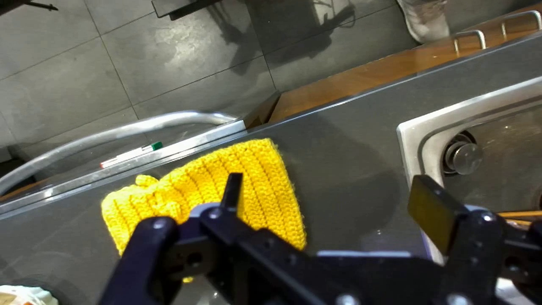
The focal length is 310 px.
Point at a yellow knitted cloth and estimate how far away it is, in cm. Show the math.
Position in the image: (191, 187)
Edge pixels: (104, 199), (294, 193)
Apparent size = √((294 − 104)² + (199 − 193)²) = 190 px
Actual size ≈ 27.4 cm
Depth = focal length × actual size ÷ apparent size = 310 × 27.4 ÷ 190 = 44.7 cm
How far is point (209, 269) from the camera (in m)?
0.115
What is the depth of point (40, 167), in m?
0.569
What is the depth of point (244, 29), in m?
1.199
